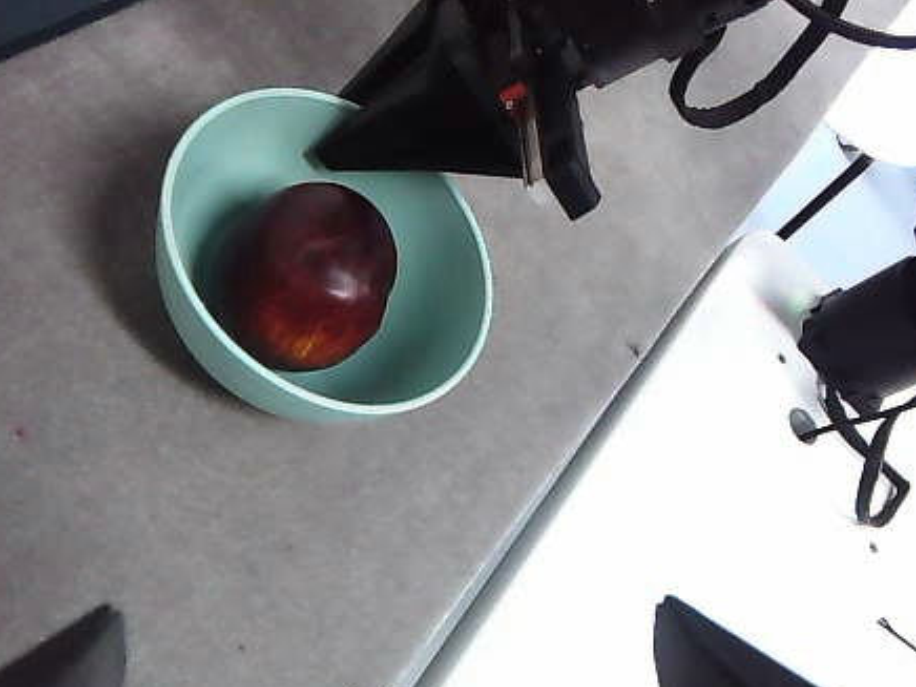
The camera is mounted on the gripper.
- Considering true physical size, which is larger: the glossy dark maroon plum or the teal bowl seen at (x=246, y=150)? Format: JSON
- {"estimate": "teal bowl"}
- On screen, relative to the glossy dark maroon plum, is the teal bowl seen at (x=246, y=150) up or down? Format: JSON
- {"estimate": "up"}
